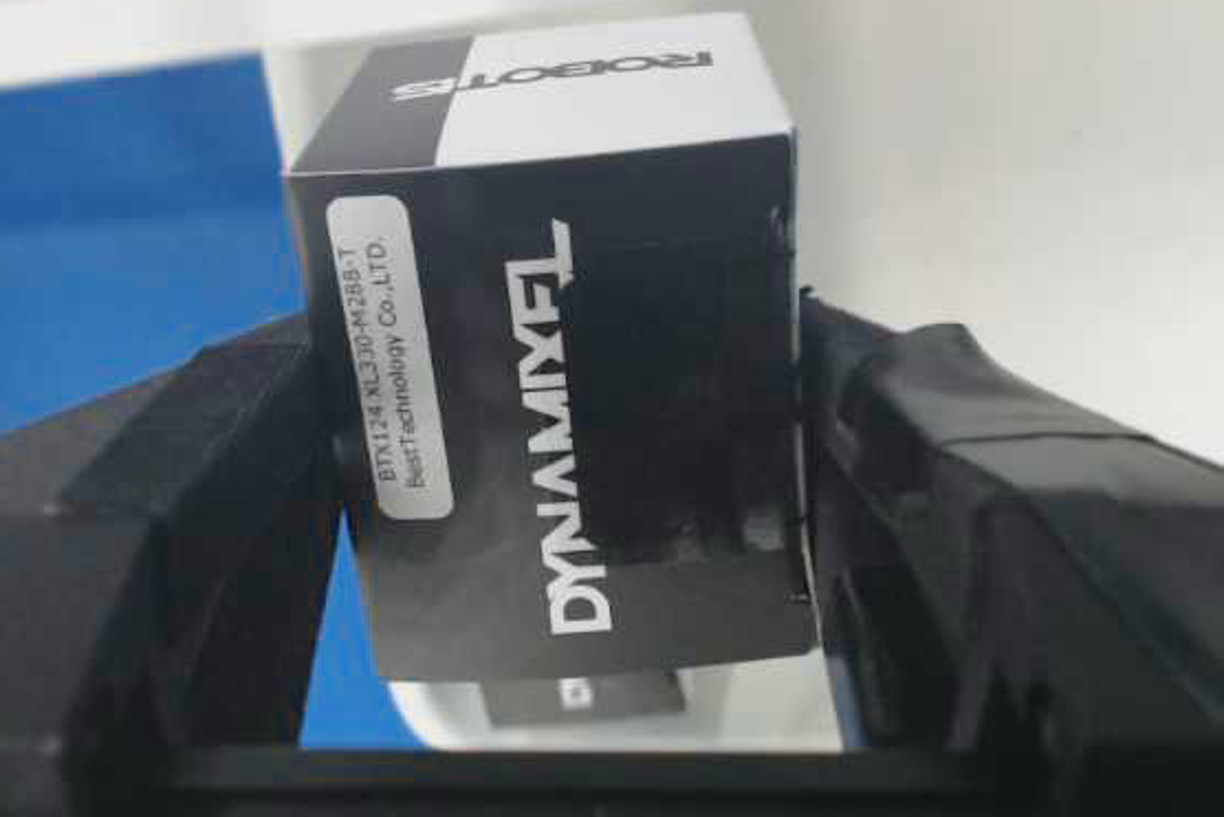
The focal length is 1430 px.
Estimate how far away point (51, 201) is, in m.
0.368
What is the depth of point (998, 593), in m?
0.081
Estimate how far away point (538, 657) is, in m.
0.135
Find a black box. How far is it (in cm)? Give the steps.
Position in the image: (551, 401)
Edges: (327, 375), (794, 331)
Span in the image = √((794 − 327)² + (375 − 331)²) = 469 px
Physical span ≈ 3.9 cm
Distance = focal length × physical span / span in the image = 1430 × 3.9 / 469 = 11.9 cm
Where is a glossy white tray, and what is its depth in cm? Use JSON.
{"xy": [1004, 135], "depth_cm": 32.7}
